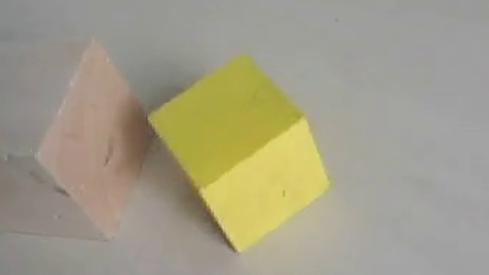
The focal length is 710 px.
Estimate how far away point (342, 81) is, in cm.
42.0
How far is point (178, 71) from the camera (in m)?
0.468
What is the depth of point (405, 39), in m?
0.426
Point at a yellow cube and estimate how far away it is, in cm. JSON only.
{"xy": [242, 141], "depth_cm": 32.7}
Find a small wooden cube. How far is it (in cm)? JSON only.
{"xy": [36, 136], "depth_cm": 34.6}
